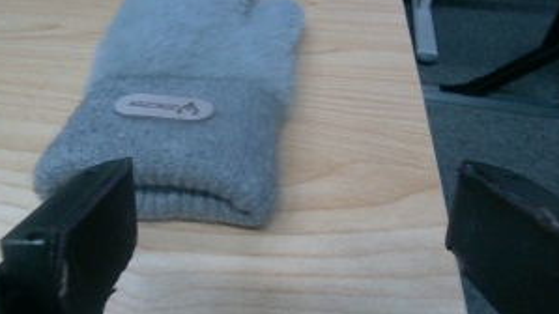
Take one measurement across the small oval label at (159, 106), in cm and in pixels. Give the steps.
Actual size ≈ 3.7 cm
Edge pixels: (114, 103), (211, 110)
Size in pixels = √((211 - 114)² + (110 - 103)²) = 97 px
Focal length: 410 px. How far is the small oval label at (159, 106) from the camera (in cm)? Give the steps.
Depth = focal length × actual size / size in pixels = 410 × 3.7 / 97 = 15.6 cm
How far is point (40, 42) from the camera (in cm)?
25.1
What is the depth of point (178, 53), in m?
0.186
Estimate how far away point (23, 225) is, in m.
0.066
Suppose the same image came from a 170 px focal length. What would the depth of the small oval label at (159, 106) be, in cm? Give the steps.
Depth = focal length × actual size / size in pixels = 170 × 3.7 / 97 = 6.5 cm
